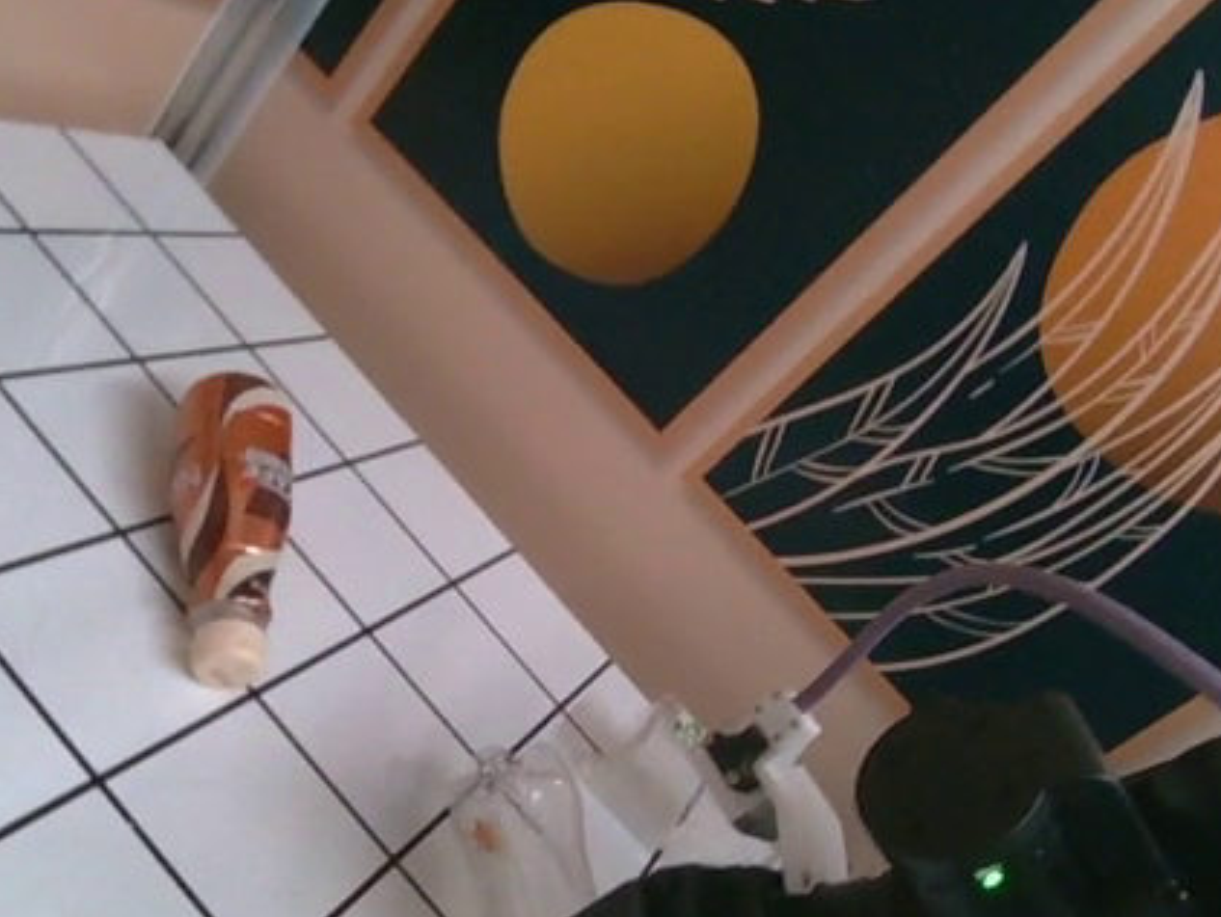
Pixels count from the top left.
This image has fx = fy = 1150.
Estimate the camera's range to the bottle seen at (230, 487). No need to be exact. 53 cm
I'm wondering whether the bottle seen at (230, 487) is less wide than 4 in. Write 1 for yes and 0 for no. 1
